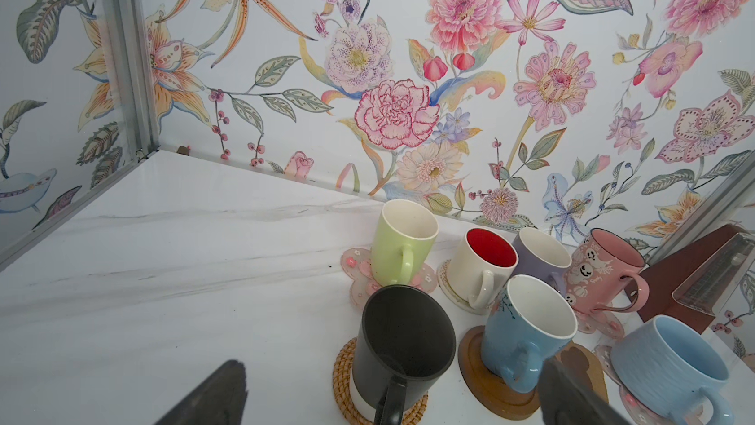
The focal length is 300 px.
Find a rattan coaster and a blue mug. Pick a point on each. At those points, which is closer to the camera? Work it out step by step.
Rattan coaster: at (362, 424), depth ≈ 29.3 cm
Blue mug: at (667, 364), depth ≈ 38.5 cm
Comparison: 29.3 < 38.5
Closer: rattan coaster
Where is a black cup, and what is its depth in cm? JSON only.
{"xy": [406, 338], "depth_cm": 31.9}
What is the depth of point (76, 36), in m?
0.41
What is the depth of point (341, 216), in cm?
54.4
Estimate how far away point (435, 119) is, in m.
0.59
